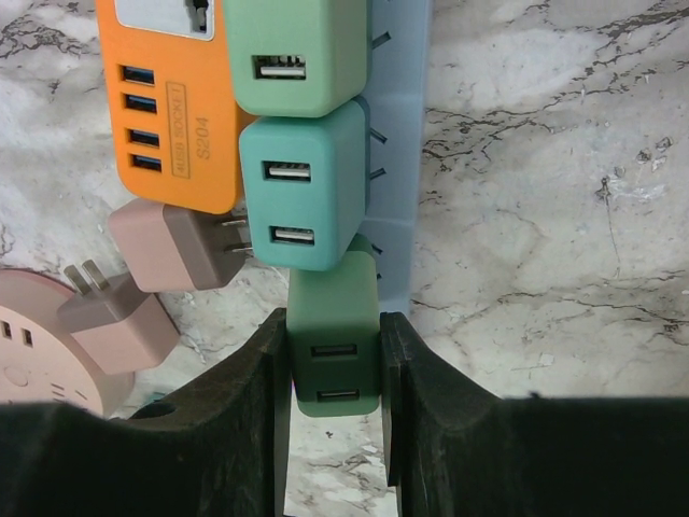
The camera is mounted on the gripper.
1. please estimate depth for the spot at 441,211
190 mm
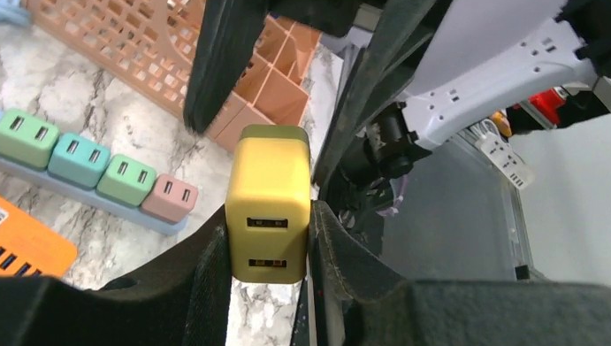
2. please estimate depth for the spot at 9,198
327 mm
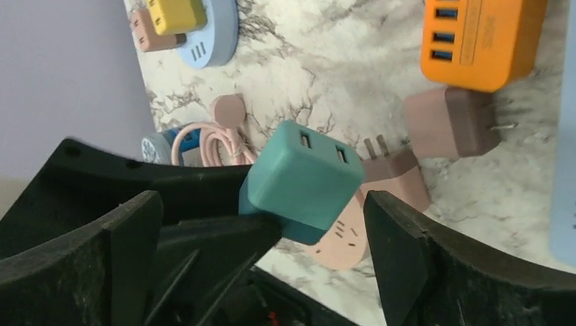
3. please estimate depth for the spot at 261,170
167 mm
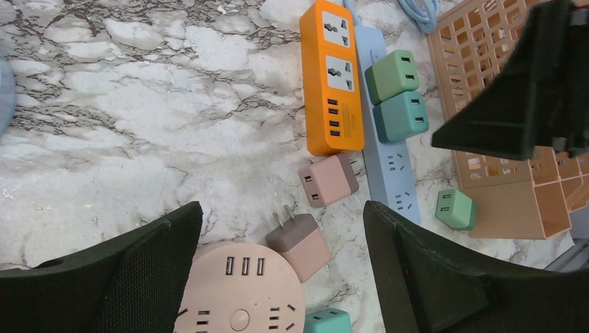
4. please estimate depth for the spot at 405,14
432 mm
